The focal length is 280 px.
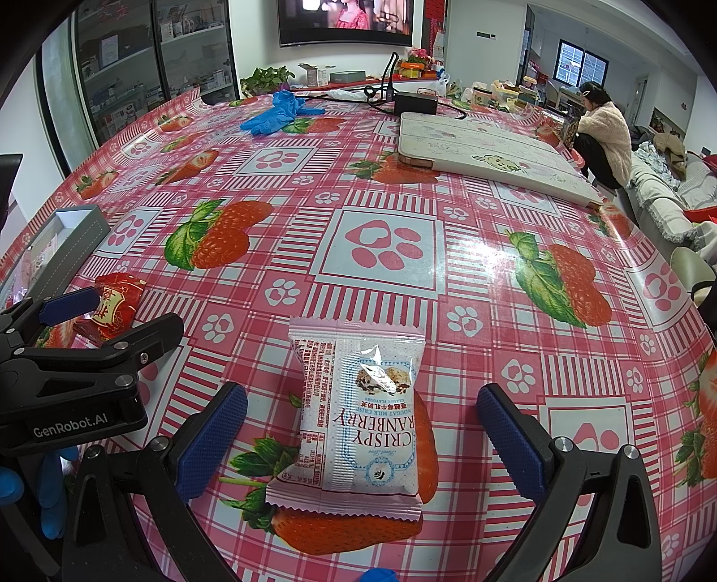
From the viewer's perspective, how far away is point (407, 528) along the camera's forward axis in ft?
0.26

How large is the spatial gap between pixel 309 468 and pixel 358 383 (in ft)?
0.11

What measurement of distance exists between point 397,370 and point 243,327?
0.261ft

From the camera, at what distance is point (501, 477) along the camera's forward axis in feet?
0.29

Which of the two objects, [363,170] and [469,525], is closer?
[469,525]

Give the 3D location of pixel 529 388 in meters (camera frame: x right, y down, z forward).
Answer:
(0.081, 0.039, 0.111)

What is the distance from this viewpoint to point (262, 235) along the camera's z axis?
170 mm

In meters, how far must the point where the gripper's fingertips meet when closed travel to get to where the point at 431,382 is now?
0.03

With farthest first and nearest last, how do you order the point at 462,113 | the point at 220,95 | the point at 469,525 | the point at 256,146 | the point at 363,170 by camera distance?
1. the point at 220,95
2. the point at 462,113
3. the point at 256,146
4. the point at 363,170
5. the point at 469,525

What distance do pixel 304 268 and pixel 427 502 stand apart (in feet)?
0.43

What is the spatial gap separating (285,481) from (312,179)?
0.710 feet

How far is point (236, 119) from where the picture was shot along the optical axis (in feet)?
1.25

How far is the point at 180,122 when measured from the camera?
414mm

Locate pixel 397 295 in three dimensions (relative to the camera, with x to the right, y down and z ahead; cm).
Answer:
(1.8, -0.5, 14.2)

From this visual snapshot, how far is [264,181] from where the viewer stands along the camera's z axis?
218 millimetres

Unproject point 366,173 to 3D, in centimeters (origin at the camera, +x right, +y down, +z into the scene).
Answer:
(0.4, -11.5, 22.0)

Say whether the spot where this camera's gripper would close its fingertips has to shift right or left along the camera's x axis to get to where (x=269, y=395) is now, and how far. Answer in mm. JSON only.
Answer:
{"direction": "left", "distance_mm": 41}

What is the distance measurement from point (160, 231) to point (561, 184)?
39.1cm

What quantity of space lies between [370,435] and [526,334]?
99mm

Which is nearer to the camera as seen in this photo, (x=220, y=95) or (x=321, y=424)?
(x=321, y=424)

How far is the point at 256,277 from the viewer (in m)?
0.15

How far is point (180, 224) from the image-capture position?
0.18m

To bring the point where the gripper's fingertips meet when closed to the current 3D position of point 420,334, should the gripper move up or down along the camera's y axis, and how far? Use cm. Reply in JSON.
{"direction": "up", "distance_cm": 2.4}

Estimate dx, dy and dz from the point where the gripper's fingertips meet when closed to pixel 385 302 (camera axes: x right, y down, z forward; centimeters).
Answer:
(1.1, -3.8, 1.0)

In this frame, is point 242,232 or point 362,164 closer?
point 242,232

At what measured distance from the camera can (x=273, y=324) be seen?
0.13 meters

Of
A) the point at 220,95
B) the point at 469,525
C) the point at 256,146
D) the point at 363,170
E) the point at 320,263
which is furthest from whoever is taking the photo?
the point at 220,95
